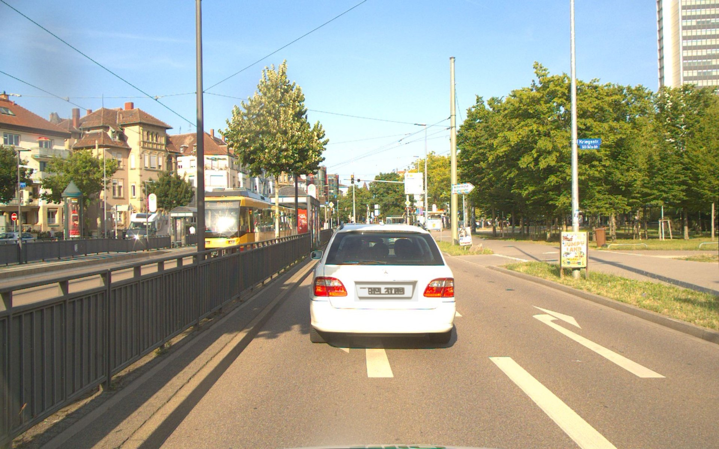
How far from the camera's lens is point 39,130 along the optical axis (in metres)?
72.6

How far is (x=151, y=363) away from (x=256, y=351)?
5.02 feet

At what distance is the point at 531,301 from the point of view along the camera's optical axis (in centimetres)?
1174

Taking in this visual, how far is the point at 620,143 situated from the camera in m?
34.3

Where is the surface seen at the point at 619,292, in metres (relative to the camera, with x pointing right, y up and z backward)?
(5.07, -1.36, -12.06)

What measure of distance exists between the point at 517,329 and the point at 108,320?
19.3 ft

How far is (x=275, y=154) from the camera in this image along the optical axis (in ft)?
62.5

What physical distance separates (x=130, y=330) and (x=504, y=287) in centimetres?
1038

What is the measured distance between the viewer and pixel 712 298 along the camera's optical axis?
1064cm

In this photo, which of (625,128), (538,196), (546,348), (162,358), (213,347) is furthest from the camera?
(538,196)

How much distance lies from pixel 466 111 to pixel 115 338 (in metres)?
49.0

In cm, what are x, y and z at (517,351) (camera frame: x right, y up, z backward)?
(181, -149, -719)

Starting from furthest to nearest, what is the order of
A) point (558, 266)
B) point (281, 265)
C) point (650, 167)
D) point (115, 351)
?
point (650, 167)
point (558, 266)
point (281, 265)
point (115, 351)

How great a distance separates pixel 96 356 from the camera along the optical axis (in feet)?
15.5

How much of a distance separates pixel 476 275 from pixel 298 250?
22.3ft

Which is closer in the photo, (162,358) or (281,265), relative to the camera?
(162,358)

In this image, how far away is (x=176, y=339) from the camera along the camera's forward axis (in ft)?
22.5

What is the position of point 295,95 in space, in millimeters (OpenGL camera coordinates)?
(-2292, 3937, -19837)

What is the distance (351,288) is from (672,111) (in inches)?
1547

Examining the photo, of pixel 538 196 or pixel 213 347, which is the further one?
pixel 538 196

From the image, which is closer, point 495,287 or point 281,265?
point 495,287

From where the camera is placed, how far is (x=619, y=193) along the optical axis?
35619 millimetres

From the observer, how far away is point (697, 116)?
3746 cm
